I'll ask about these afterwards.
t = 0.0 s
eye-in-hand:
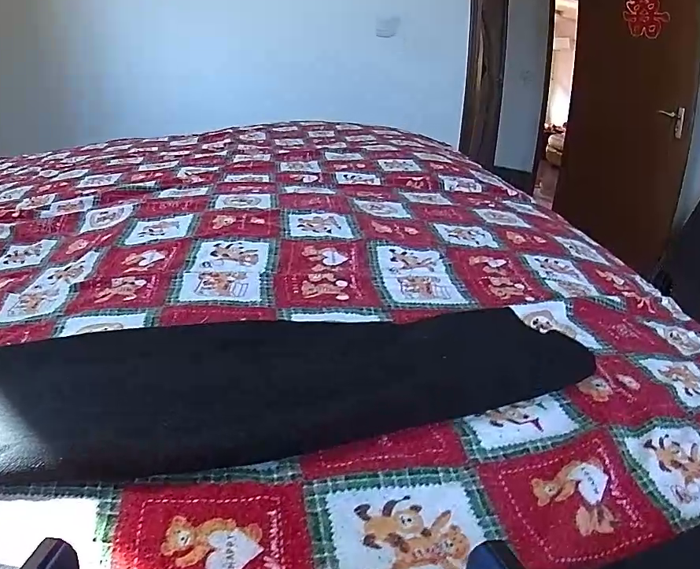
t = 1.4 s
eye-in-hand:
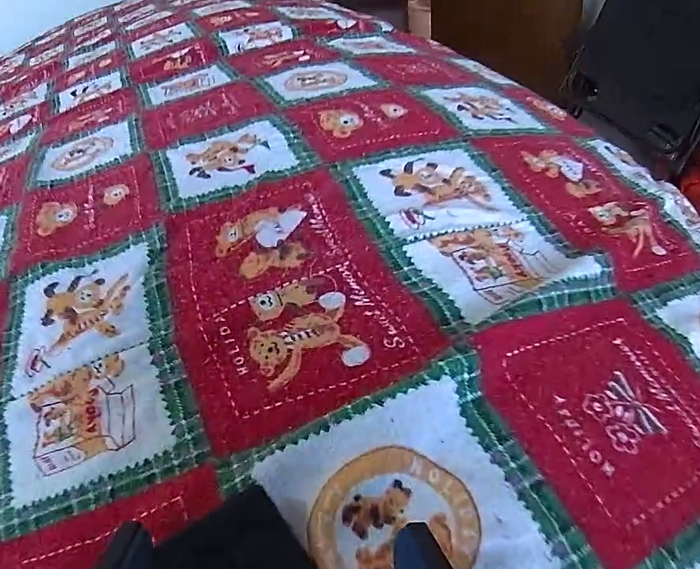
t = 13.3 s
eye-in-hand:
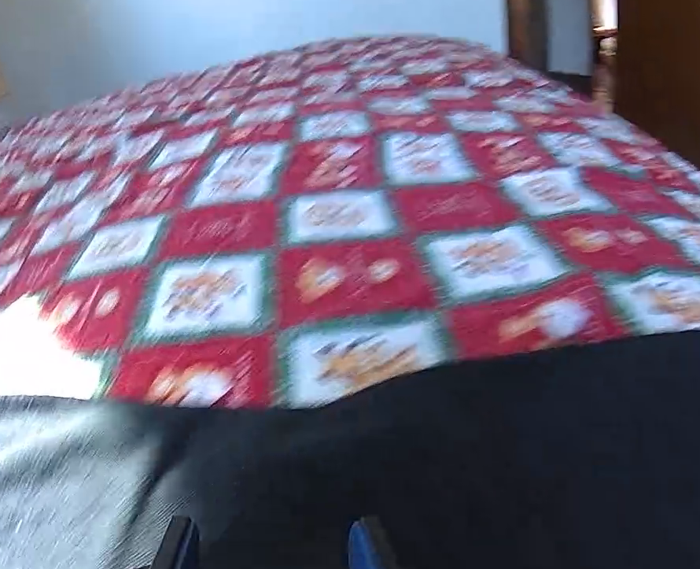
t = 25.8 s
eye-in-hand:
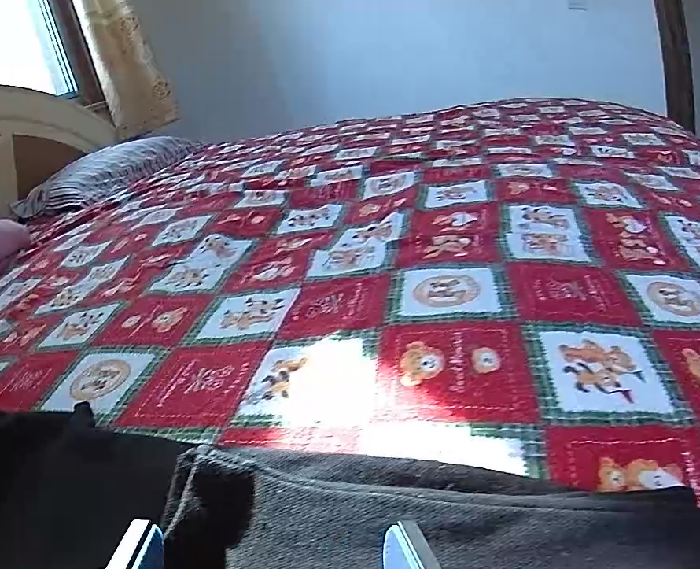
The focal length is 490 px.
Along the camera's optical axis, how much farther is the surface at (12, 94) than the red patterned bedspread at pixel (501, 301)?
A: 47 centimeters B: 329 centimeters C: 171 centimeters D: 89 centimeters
D: 89 centimeters
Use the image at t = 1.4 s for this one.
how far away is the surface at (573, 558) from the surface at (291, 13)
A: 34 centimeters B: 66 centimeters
B: 66 centimeters
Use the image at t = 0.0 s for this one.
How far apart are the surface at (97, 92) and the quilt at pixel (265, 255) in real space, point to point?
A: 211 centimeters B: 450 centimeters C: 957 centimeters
A: 211 centimeters
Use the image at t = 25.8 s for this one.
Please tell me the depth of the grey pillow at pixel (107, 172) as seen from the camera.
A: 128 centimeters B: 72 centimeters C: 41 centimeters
A: 128 centimeters
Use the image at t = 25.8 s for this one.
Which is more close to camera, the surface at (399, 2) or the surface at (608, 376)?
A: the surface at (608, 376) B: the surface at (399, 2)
A: the surface at (608, 376)
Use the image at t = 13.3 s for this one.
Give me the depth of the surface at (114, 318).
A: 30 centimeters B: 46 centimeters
A: 30 centimeters
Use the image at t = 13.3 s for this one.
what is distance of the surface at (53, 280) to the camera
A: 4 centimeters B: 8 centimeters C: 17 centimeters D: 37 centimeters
D: 37 centimeters
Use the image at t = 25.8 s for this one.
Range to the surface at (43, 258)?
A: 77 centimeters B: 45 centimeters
A: 77 centimeters
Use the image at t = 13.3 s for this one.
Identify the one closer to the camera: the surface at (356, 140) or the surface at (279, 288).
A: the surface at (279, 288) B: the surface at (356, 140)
A: the surface at (279, 288)
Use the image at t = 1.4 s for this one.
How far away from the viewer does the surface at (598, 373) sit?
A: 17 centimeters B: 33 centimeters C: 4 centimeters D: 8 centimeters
A: 17 centimeters
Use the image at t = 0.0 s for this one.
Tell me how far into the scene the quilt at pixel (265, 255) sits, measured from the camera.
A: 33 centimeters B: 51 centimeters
B: 51 centimeters
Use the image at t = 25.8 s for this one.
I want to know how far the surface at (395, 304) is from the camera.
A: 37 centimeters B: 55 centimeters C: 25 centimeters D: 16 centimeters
A: 37 centimeters
